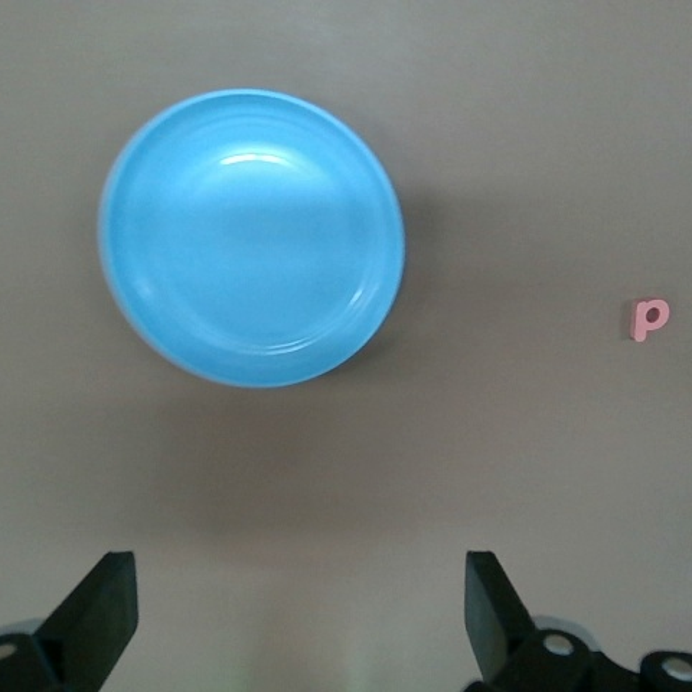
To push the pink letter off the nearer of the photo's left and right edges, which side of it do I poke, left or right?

left

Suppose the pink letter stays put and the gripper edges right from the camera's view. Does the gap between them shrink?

yes

